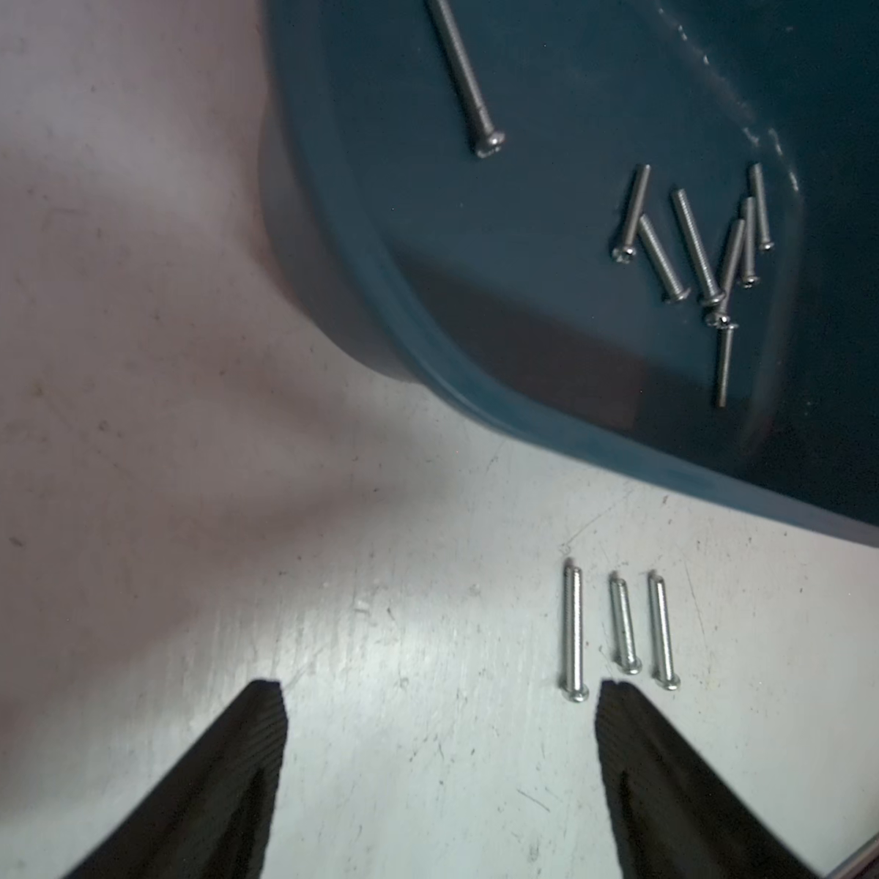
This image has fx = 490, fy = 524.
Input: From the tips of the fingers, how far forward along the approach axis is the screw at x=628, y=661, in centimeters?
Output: About 6.4 centimeters, forward only.
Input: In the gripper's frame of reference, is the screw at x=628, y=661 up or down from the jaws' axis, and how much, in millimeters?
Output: It's 65 millimeters down.
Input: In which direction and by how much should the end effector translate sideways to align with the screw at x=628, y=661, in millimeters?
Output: Around 71 millimeters to the right.
